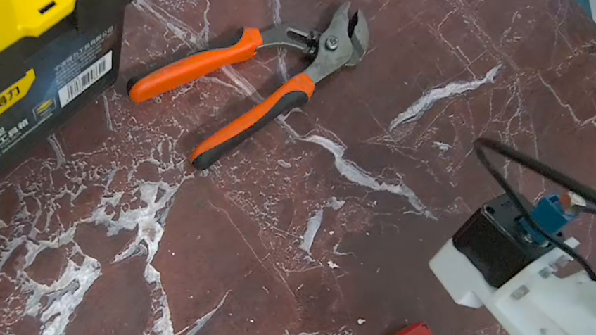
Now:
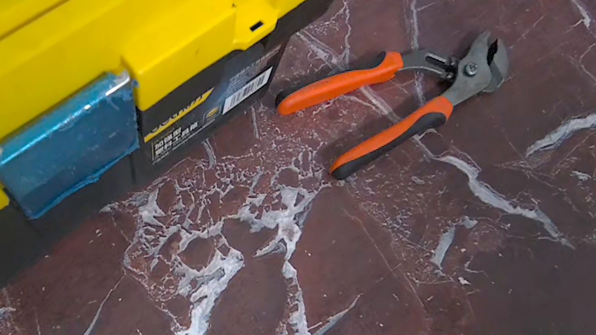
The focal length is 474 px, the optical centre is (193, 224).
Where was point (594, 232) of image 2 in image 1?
[455, 202]
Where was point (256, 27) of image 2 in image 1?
[47, 8]
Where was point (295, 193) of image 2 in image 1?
[156, 188]
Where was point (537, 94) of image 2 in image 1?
[398, 65]
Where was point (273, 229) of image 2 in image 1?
[132, 230]
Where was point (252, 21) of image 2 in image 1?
[42, 2]
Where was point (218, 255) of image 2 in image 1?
[71, 265]
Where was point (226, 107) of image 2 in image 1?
[63, 99]
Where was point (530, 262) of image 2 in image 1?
[397, 238]
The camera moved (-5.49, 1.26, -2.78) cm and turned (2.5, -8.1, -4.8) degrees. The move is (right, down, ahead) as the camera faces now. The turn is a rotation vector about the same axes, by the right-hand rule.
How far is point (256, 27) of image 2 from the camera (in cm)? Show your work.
Same point in image 1: (47, 8)
Lens distortion: small, but non-square pixels can throw off triangulation
Depth by eye ≈ 22.7 cm
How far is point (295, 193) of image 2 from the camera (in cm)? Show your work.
Same point in image 1: (156, 188)
Lens distortion: small
Without the rotation = (156, 188) rotated by (-2.5, 8.1, 4.8) degrees = (225, 209)
Shift in x = 225 − 295 = -70 px
Pixels from centre = 225 − 193 = 32 px
Depth = (focal length × move right − pixels from centre × move ahead) ÷ shift = (474 × (-5.49) − 32 × (-2.78)) ÷ (-70) = (-2602.26 − (-88.96)) ÷ (-70) = -2513.3 ÷ (-70) = 35.9 cm
